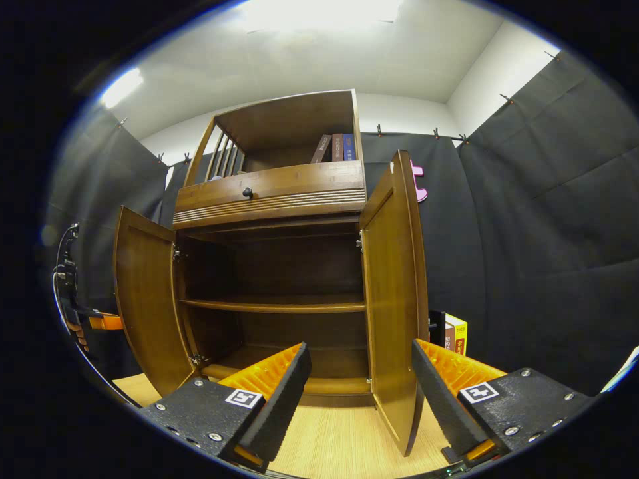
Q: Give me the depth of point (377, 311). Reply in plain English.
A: Depth: 34.2 cm.
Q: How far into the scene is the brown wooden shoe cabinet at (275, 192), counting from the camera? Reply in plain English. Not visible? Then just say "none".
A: 51.3 cm, roughly.
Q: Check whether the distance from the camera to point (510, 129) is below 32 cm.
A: Nope
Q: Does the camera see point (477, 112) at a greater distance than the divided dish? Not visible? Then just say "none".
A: none
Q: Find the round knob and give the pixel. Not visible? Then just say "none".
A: (247, 192)
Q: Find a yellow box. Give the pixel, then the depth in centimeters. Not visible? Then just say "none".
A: (456, 334), 42.3 cm
